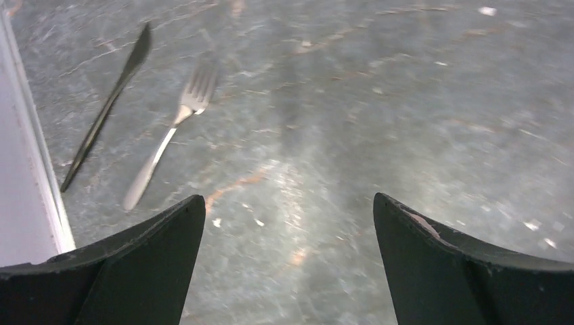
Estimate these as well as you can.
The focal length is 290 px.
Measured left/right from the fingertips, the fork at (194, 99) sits 0.09 m left.
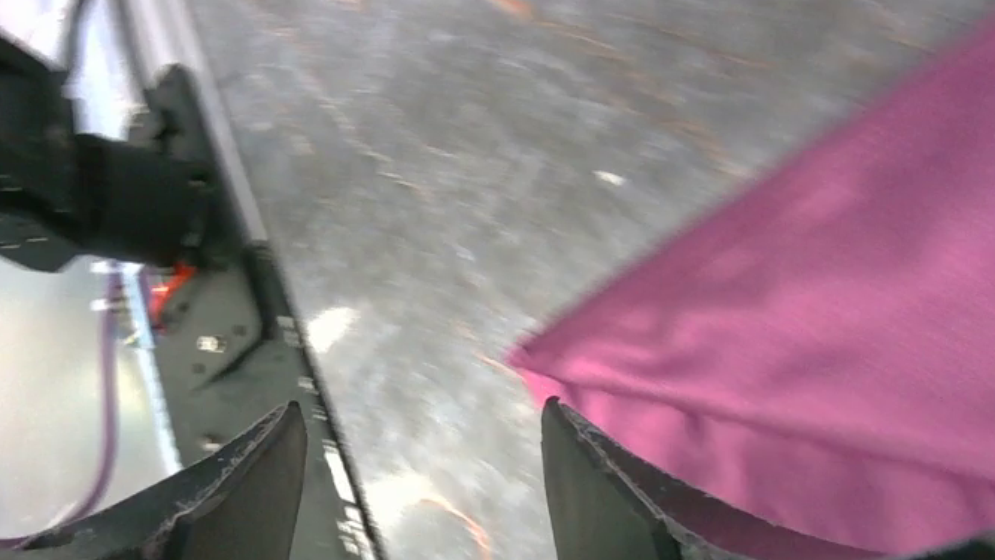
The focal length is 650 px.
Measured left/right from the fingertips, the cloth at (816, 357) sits 0.11 m right.
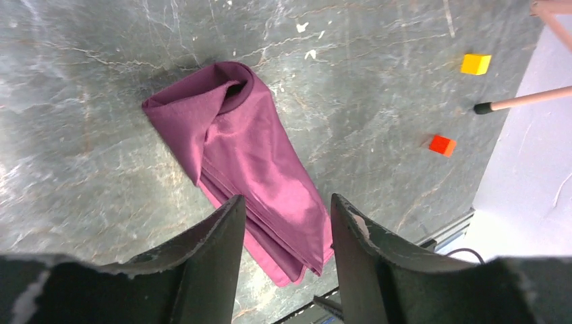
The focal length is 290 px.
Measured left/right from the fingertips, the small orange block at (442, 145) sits 0.24 m right.
